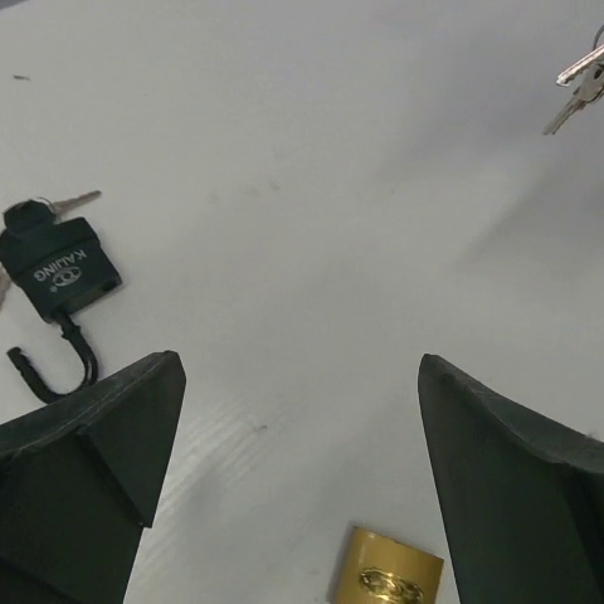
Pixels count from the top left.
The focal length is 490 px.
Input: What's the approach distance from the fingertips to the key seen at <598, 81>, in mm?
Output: 121 mm or so.
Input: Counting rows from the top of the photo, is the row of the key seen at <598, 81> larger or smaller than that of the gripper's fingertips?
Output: The row number is smaller for the key seen at <598, 81>.
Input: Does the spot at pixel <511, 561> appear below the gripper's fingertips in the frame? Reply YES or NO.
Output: YES.
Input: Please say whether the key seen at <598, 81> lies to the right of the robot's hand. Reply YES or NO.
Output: YES.
